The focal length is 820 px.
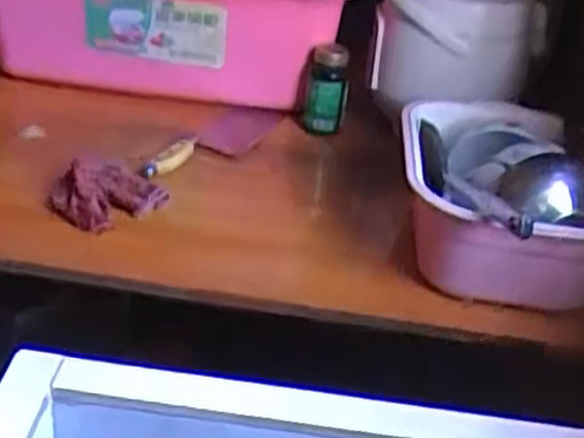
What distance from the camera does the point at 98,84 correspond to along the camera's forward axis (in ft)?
3.56

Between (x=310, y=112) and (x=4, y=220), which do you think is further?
(x=310, y=112)

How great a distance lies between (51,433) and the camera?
0.64 m

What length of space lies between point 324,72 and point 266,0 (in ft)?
0.50

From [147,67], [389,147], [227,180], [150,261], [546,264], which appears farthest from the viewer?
[389,147]

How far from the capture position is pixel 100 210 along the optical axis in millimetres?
857

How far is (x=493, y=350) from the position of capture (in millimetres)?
780

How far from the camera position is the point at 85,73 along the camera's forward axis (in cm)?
107.0

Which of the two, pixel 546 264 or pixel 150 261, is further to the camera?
pixel 150 261

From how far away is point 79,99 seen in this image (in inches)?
43.56

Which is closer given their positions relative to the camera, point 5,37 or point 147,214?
point 147,214

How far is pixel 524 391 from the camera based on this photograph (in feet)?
2.58

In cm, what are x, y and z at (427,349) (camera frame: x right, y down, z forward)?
(13.0, 12.4, 78.6)

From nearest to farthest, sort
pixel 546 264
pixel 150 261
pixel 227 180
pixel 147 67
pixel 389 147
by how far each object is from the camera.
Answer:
1. pixel 546 264
2. pixel 150 261
3. pixel 227 180
4. pixel 147 67
5. pixel 389 147

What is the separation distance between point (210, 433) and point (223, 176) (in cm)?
39.3

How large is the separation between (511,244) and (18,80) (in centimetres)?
68.3

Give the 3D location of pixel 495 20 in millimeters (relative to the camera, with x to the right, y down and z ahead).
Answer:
(259, -253, 1050)

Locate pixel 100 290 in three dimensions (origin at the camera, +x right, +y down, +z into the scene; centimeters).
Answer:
(-18.4, 6.9, 79.5)

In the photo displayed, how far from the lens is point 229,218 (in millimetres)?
888

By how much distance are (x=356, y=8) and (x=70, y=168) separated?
425 mm

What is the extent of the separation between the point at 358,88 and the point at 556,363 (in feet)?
1.65

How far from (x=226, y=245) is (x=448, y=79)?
1.502ft

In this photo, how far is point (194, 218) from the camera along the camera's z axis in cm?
89.1
